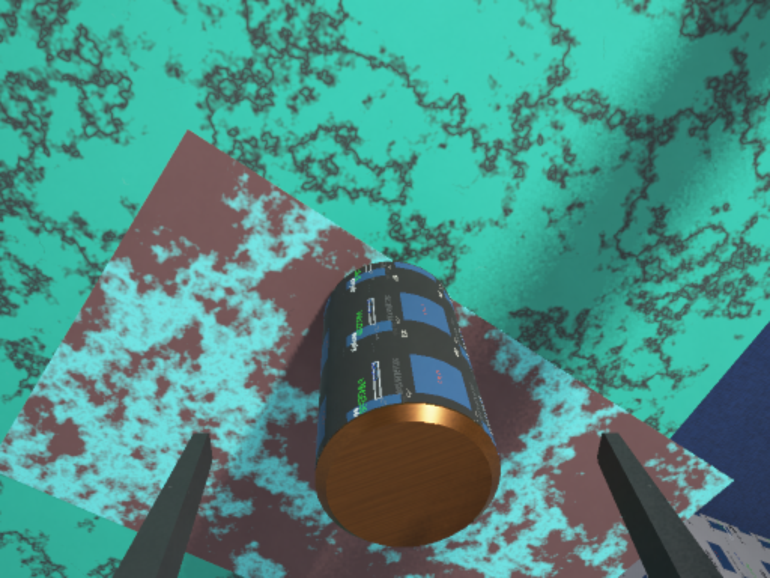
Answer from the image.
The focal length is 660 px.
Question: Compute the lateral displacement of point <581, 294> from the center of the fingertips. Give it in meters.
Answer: right 0.099

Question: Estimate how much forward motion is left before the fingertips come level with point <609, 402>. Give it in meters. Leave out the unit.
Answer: 0.173

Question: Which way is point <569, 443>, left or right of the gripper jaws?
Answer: right

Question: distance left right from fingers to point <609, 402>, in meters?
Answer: right 0.125

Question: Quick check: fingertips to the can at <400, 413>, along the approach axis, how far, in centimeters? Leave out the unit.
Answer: 4.8

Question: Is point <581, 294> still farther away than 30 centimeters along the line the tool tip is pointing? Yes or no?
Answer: no

